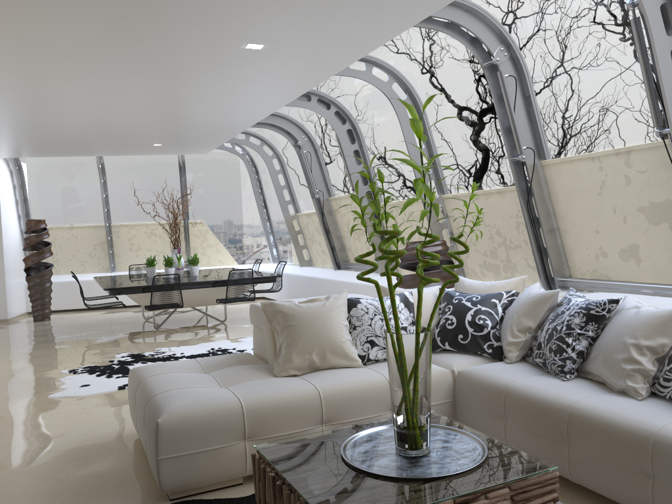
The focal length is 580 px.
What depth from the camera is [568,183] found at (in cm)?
506

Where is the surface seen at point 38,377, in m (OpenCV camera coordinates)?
(-3.09, 1.30, 6.04)

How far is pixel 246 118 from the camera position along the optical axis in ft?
25.0

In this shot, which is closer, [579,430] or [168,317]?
[579,430]

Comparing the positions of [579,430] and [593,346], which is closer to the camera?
[579,430]

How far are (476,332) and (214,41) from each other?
2.97 metres

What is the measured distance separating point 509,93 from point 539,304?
2212 mm

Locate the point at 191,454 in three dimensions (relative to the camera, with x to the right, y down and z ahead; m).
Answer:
(-0.75, 1.05, 3.01)

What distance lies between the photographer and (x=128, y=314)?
10.9 metres

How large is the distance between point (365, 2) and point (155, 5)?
54.5 inches

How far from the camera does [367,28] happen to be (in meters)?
4.43

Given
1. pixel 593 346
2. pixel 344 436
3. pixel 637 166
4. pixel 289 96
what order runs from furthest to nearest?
pixel 289 96
pixel 637 166
pixel 593 346
pixel 344 436

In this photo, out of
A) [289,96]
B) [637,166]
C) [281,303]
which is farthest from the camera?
[289,96]

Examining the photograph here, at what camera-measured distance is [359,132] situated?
7982mm

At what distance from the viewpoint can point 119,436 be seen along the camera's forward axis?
161 inches

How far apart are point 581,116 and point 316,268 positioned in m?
6.20

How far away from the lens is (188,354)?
6.79m

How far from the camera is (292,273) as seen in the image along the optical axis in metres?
10.7

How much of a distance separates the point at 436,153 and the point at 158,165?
6981mm

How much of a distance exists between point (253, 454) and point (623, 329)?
6.57 ft

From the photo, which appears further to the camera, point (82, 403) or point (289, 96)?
point (289, 96)

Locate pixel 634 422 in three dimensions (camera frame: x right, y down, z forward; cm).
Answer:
(133, 76, 260)

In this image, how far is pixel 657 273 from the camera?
4.61 meters
